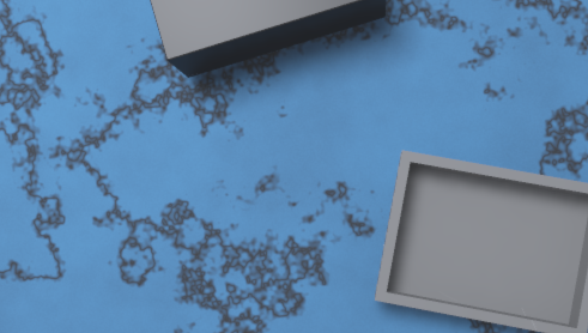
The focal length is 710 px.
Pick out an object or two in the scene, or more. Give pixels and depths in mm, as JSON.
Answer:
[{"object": "tray", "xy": [493, 244], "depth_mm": 308}]

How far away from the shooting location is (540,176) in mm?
296

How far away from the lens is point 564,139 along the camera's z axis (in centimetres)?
31.2

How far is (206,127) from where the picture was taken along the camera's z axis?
33.1cm

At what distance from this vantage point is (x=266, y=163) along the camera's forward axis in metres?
0.326

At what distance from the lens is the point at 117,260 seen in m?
0.330

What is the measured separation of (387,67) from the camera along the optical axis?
1.063 feet

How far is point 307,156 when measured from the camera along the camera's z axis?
0.324 m

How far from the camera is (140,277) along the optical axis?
0.328 meters

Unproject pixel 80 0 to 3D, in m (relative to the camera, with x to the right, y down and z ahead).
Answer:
(-0.099, -0.077, 0.343)

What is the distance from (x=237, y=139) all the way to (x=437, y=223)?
0.099 metres

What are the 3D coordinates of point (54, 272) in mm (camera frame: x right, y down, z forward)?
(-111, 50, 333)
